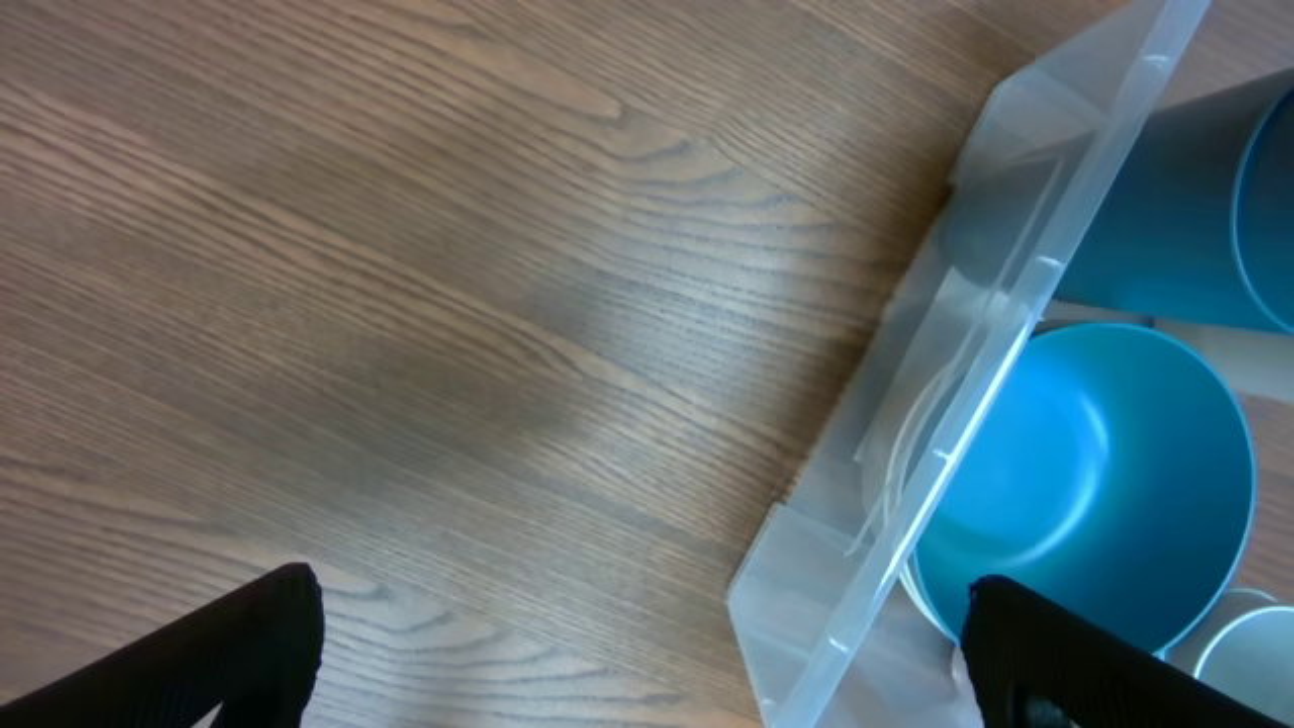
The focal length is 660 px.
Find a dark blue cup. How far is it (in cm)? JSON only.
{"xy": [1183, 255], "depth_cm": 21.7}
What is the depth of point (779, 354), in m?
0.366
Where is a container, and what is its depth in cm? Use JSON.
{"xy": [846, 654], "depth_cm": 24.1}
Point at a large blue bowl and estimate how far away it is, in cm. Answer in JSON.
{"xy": [1102, 494], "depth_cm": 35.7}
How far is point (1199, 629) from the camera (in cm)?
30.3
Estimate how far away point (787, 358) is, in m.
0.367
